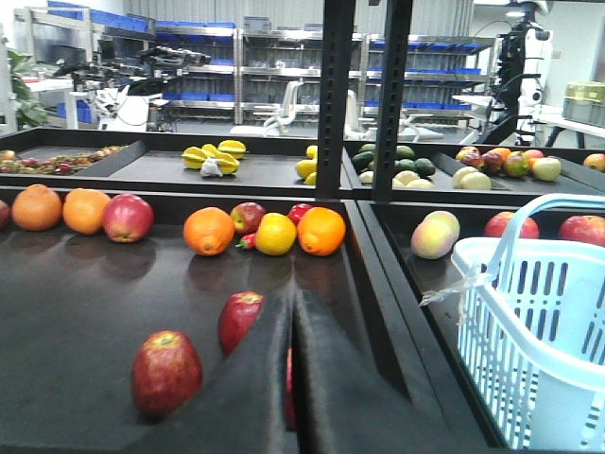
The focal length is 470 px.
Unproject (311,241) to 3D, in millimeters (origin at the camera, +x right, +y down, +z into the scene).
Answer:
(35, 65, 870)

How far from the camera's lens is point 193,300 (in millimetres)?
719

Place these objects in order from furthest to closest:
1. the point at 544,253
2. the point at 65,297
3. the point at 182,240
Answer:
the point at 182,240, the point at 65,297, the point at 544,253

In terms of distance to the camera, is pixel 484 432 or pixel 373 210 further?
pixel 373 210

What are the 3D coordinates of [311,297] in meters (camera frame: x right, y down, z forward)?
(0.005, 0.022, 0.116)

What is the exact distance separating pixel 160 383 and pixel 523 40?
2599mm

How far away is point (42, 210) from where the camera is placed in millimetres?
953

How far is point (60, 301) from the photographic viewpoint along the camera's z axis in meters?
0.703

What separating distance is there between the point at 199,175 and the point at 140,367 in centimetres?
106.4

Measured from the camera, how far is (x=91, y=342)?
0.603 m

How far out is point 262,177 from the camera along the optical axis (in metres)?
1.480

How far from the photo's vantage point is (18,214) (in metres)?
0.947

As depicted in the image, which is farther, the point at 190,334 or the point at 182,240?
the point at 182,240

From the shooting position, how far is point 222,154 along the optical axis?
1.511 m

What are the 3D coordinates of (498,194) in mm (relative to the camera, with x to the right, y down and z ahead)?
(487, -30, 1119)

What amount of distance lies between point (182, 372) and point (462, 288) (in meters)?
0.289

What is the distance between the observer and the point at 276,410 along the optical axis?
6.7cm

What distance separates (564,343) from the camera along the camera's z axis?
2.000 feet

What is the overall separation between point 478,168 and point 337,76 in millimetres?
804

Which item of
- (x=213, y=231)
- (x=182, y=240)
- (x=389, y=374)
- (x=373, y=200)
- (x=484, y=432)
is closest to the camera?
(x=484, y=432)

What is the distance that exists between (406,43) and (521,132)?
1798 millimetres

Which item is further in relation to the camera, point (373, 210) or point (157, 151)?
point (157, 151)

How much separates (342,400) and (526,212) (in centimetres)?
41.3
